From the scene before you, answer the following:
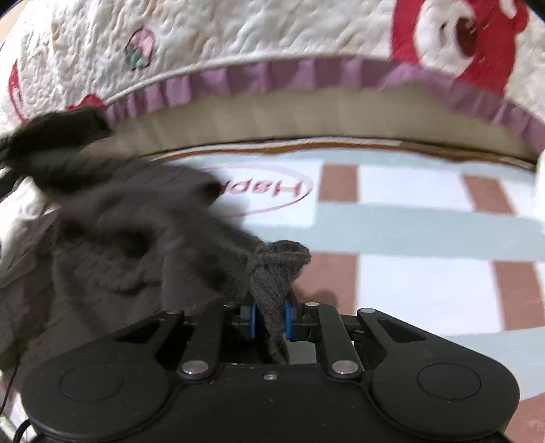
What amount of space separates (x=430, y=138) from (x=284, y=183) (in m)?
0.217

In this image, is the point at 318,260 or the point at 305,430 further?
the point at 318,260

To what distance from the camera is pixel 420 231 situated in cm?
20.4

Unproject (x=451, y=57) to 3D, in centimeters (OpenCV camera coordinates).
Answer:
(19.1, -18.2, 16.0)

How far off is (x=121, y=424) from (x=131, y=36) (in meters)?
0.417

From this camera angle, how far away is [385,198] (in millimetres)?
239

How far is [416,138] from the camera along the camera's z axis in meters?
0.286

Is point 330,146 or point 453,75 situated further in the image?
point 330,146

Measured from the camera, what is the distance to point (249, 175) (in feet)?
1.014

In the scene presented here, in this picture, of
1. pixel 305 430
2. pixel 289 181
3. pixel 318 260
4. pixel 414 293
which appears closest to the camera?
pixel 305 430

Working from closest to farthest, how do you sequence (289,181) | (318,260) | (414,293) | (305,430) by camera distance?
(305,430), (414,293), (318,260), (289,181)

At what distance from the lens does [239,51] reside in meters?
0.256

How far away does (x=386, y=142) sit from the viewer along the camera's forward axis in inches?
11.67

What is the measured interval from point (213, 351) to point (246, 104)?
0.334 metres

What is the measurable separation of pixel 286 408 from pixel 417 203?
24.5 cm

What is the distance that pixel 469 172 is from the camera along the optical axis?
23.7 cm

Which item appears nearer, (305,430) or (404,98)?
(305,430)

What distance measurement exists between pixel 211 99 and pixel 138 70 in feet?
0.437

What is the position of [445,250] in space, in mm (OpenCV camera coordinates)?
(159, 16, 186)

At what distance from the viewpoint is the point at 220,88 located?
0.988ft

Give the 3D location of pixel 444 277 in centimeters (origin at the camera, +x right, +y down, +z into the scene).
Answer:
(14.6, 3.8, 17.0)

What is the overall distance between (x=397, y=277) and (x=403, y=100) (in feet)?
0.728

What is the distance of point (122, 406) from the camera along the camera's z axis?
1.44 inches
